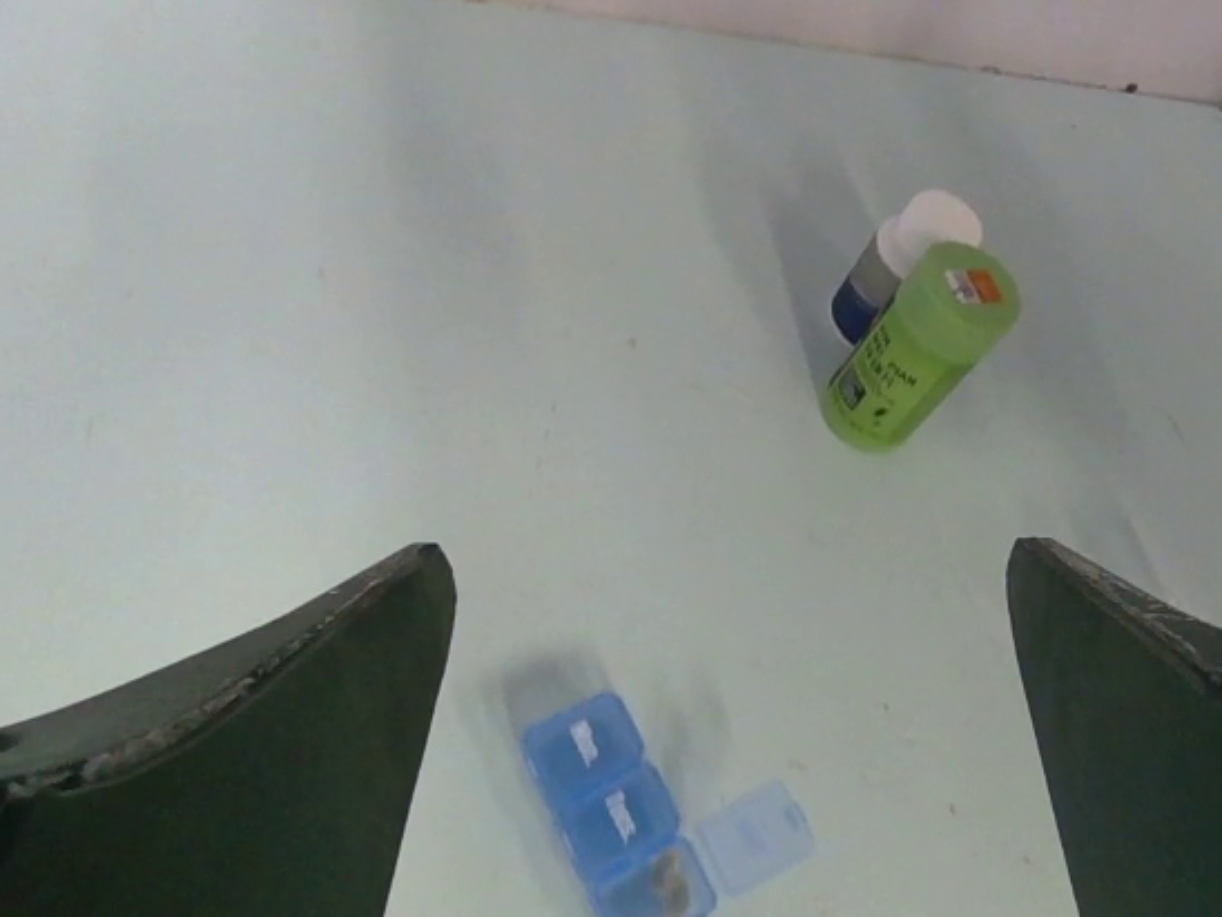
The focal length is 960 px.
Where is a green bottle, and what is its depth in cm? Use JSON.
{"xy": [951, 313], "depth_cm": 40.4}
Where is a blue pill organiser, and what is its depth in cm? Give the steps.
Location: (656, 880)
Endpoints: (614, 694), (717, 900)
Apparent size = √((717 − 614)² + (900 − 694)²) = 230 px
Real size ≈ 8.1 cm
Distance = focal length × real size / apparent size = 960 × 8.1 / 230 = 33.8 cm
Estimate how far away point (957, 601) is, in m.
0.46
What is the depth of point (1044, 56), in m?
0.75
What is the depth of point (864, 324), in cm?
50.0
